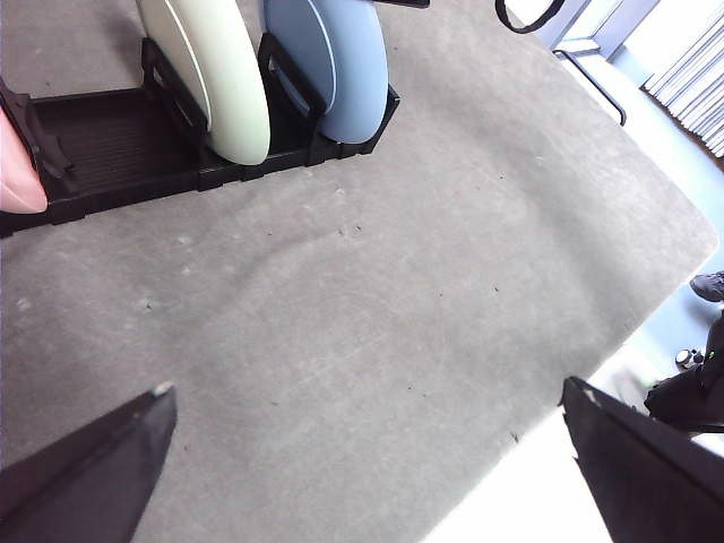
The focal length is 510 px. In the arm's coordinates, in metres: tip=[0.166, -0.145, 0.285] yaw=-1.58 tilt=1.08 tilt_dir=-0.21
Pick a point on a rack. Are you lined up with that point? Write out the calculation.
Rack: at (125, 136)
Where the gripper would land if it went straight down: below the picture
Gap right in the picture ≈ -0.146 m
Gap up in the picture ≈ 0.332 m
Picture right, in the arm's axes = (cos(yaw), sin(yaw)) = (cos(-1.58), sin(-1.58)) = (-0.009, -1.000)
Picture up, in the arm's axes = (-sin(yaw), cos(yaw)) = (1.000, -0.009)
Move = gap right × picture right + gap up × picture up = -0.146 × (-0.009, -1.000) + 0.332 × (1.000, -0.009) = (0.333, 0.143) m
Goal = tip + move = (0.166, -0.145) + (0.333, 0.143) = (0.499, -0.002) m
Length of the move = √(0.333² + 0.143²) = 0.362 m
Lined up (within 0.02 m)? 0.362 ≥ 0.02, so no
